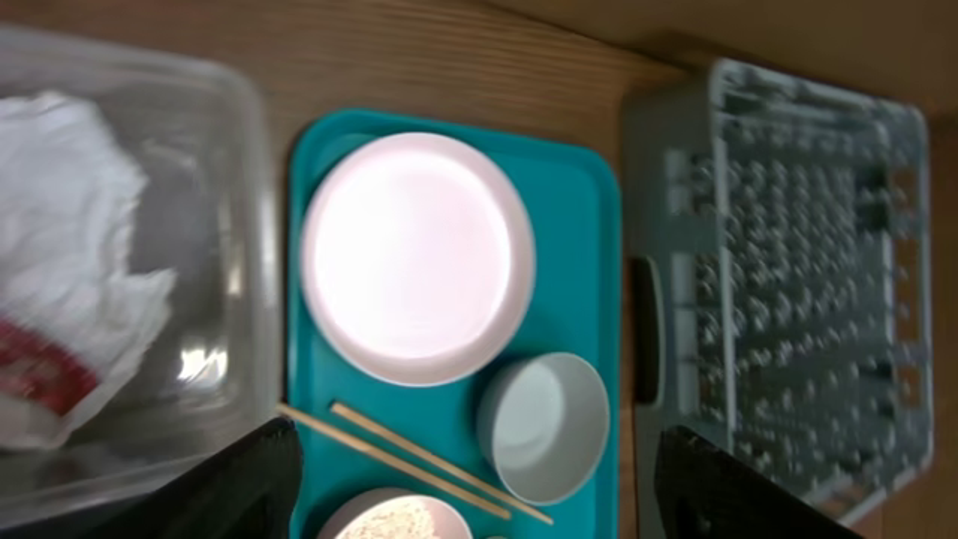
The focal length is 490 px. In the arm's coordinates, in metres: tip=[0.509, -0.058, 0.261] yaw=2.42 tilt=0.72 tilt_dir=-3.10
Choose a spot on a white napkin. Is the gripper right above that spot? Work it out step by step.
White napkin: pixel (75, 298)
Spot straight below the gripper: (262, 326)
Error right in the image ≈ -0.092 m
Error up in the image ≈ 0.020 m
Image right, in the arm's axes = (cos(yaw), sin(yaw)) = (cos(2.42), sin(2.42)) = (-0.751, 0.661)
Image up, in the arm's axes = (-sin(yaw), cos(yaw)) = (-0.661, -0.751)
Move = error right × image right + error up × image up = -0.092 × (-0.751, 0.661) + 0.020 × (-0.661, -0.751) = (0.056, -0.076) m
Goal = tip + move = (0.509, -0.058) + (0.056, -0.076) = (0.565, -0.134) m
Length of the move = √(0.056² + (-0.076)²) = 0.094 m
Lined up (within 0.02 m)? 0.094 ≥ 0.02, so no
